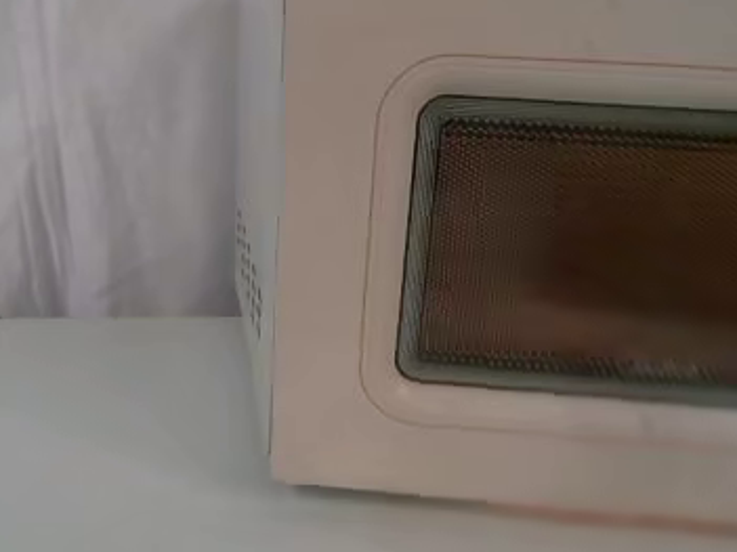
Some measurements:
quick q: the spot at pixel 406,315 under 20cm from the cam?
Nope
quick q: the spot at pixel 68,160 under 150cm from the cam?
Yep
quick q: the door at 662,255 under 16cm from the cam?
Nope
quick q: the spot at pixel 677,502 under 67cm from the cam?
Yep
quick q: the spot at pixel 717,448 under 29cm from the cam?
Nope
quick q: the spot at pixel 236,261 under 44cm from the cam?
Nope
